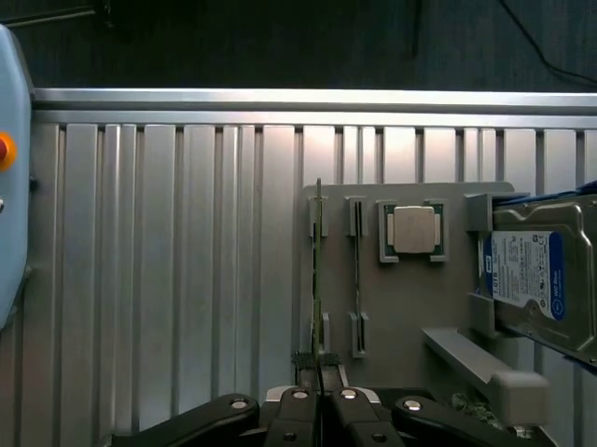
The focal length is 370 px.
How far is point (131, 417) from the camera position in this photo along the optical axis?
1.184 feet

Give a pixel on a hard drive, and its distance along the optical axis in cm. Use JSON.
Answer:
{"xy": [535, 278], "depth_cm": 26.1}

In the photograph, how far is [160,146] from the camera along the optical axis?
0.37 meters

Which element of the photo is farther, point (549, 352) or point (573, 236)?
point (549, 352)

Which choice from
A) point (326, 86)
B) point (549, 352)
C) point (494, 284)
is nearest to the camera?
point (494, 284)

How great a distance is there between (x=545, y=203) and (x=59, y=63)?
1467 millimetres

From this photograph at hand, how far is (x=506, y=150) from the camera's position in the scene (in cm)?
36.1

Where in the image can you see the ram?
(318,271)

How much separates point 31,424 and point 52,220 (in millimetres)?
204

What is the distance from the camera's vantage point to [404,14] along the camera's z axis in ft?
4.02

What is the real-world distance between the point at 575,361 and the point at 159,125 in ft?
1.28

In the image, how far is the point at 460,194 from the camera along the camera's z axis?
1.163 feet

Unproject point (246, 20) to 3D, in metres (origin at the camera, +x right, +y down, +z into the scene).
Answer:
(-0.171, -0.696, 1.219)

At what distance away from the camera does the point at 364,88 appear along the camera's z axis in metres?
1.22

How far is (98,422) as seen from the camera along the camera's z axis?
1.191ft

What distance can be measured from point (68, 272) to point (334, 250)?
0.27 m

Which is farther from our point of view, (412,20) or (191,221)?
(412,20)

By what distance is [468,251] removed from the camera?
352mm

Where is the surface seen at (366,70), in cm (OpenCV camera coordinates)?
(22.8, -52.5, 121.7)

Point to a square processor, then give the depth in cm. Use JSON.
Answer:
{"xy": [413, 230], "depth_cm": 33.9}
